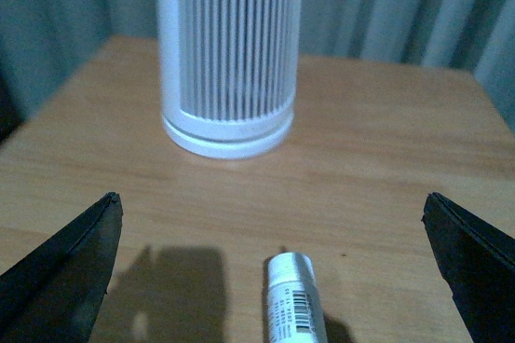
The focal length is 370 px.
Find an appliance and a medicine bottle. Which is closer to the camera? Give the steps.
Appliance: at (227, 34), depth ≈ 25.9 cm
Medicine bottle: at (291, 300), depth ≈ 19.3 cm
Compare the depths: 19.3 < 25.9
Answer: medicine bottle
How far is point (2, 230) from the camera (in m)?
0.25
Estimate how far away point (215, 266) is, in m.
0.23
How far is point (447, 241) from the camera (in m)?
0.09
